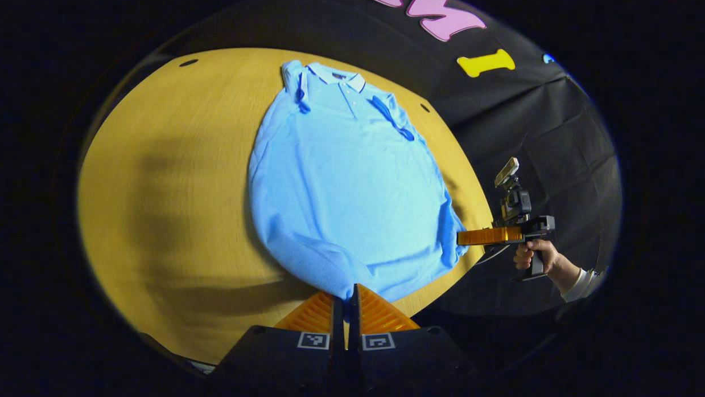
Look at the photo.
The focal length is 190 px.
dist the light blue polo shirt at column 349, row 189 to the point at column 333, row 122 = 13.3 centimeters
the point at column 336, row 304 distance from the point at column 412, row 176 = 27.4 centimeters
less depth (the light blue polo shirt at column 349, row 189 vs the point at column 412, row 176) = the light blue polo shirt at column 349, row 189
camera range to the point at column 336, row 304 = 10.0 centimeters
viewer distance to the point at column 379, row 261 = 20.0 centimeters
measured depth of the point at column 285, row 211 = 16.6 centimeters
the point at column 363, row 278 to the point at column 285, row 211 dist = 10.7 centimeters
